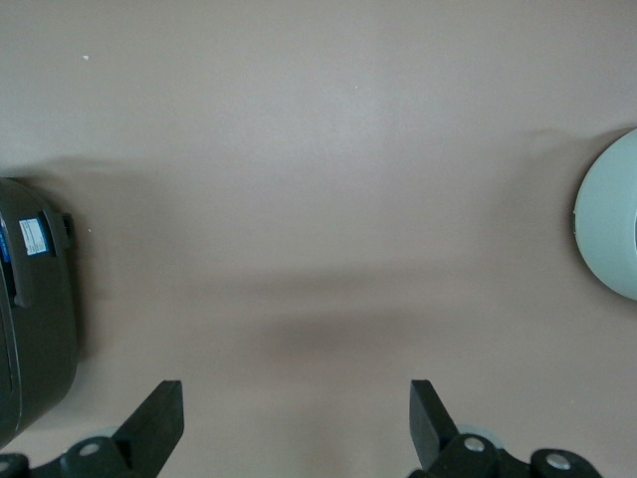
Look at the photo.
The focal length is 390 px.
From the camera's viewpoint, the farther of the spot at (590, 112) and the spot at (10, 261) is the spot at (590, 112).
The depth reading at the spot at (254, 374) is 23.6in.
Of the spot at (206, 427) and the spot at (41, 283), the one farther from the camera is the spot at (206, 427).
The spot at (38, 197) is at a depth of 20.6in.
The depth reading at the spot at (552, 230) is 21.6in.
